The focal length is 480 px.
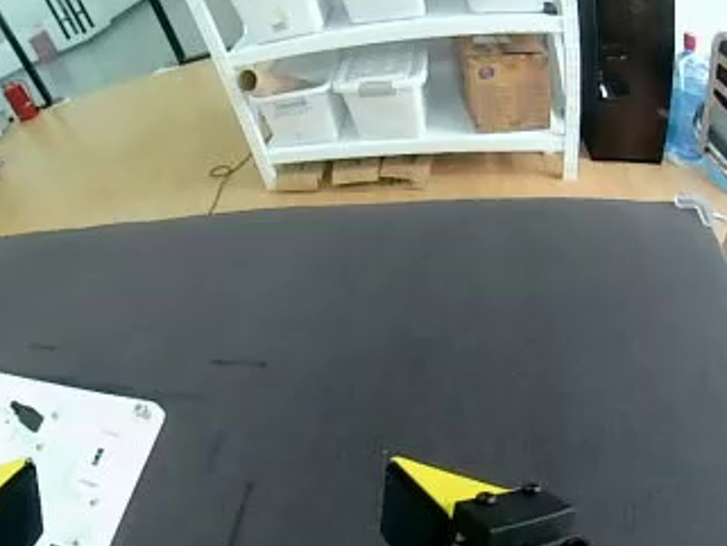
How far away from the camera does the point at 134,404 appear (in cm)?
32.4

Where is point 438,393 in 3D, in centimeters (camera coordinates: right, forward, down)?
(5.2, 30.8, 7.7)

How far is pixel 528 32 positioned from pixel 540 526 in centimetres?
140.3

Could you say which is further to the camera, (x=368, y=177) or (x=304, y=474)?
(x=368, y=177)

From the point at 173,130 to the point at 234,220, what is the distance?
2036 millimetres

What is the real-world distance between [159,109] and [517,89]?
6.573ft

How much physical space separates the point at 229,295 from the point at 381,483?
0.21 meters

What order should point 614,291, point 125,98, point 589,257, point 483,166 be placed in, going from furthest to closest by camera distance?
point 125,98 > point 483,166 > point 589,257 > point 614,291

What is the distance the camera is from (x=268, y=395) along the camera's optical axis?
1.066 ft

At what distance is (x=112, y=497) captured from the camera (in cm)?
26.9

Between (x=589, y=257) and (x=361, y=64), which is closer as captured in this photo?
(x=589, y=257)

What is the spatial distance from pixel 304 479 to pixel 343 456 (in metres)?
0.03

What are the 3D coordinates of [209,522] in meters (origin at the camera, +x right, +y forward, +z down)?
(-0.090, 0.262, 0.158)

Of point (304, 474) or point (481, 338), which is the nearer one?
point (304, 474)

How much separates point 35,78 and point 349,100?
9.873 feet

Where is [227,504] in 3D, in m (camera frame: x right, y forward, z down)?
(-0.080, 0.270, 0.147)

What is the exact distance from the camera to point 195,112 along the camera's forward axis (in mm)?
2308

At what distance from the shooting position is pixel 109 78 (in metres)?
3.04

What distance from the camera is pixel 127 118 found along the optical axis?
2.50 meters

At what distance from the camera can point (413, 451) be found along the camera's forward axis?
11.13 inches

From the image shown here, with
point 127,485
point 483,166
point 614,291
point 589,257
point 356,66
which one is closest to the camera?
point 127,485

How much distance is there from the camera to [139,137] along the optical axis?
89.30 inches

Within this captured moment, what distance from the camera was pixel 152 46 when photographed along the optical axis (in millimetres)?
2872
